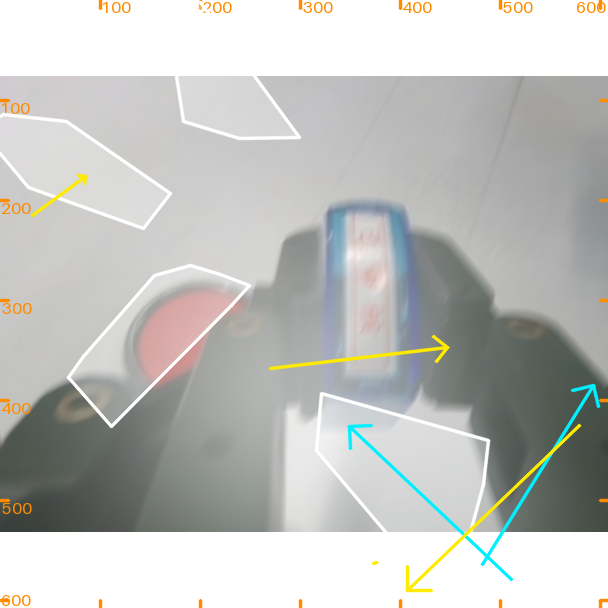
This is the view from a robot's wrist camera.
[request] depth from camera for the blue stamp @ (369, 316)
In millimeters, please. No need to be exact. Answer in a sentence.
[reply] In this image, the depth of the blue stamp @ (369, 316) is roughly 82 millimeters.
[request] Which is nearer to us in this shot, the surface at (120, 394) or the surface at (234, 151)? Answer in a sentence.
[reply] Weighing the surface at (120, 394) against the surface at (234, 151) for camera distance, the nearer is the surface at (120, 394).
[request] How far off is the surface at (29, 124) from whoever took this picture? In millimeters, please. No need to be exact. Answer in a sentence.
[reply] The range from the camera to the surface at (29, 124) is 286 millimeters.
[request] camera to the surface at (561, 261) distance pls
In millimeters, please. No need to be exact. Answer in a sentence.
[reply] The range from the camera to the surface at (561, 261) is 243 millimeters.
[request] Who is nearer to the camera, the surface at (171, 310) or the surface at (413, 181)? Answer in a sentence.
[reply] Looking at the surface at (171, 310) and the surface at (413, 181), what sits nearer the lens is the surface at (171, 310).
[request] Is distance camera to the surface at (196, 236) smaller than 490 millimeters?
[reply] Yes
